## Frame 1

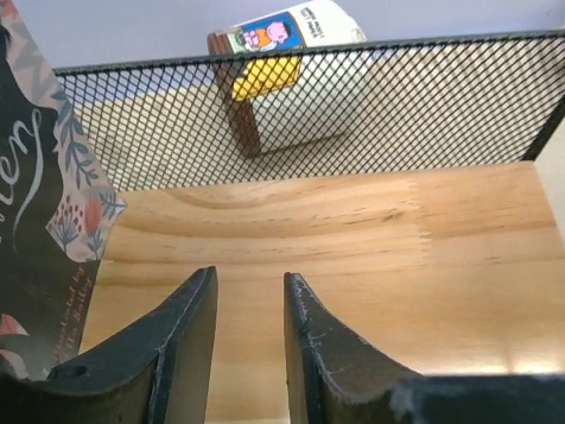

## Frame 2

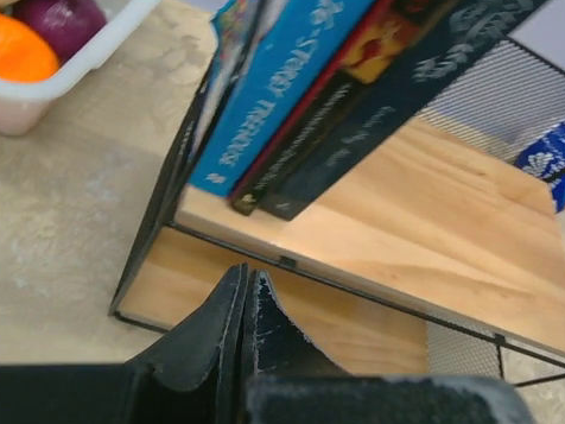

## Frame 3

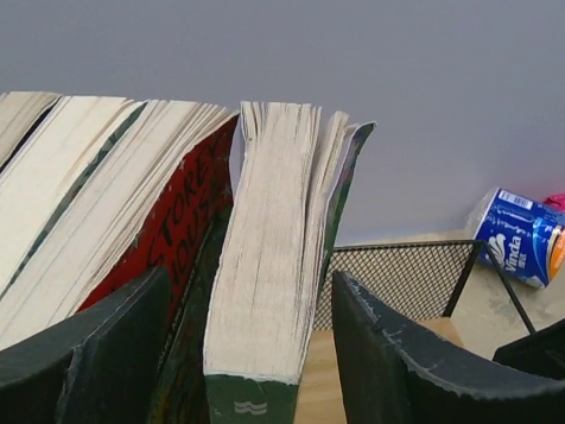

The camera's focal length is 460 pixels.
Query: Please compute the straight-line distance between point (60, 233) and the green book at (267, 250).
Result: 59 mm
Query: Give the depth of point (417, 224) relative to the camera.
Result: 673 mm
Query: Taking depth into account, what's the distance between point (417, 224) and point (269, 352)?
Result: 602 mm
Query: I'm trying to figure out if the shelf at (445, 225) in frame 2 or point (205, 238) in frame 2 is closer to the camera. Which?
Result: Point (205, 238) in frame 2
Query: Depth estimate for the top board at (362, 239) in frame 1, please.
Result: 222 mm
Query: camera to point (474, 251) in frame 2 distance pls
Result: 305 mm
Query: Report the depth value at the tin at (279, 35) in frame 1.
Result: 381 mm
